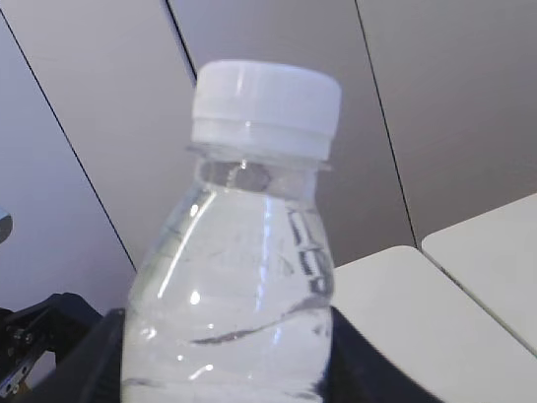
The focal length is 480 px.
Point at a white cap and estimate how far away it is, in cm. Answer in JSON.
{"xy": [262, 107], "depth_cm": 9.7}
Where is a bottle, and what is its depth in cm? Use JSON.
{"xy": [227, 344], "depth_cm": 9.3}
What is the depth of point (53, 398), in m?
0.079
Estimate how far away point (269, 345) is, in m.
0.094
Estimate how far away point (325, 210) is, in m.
1.361
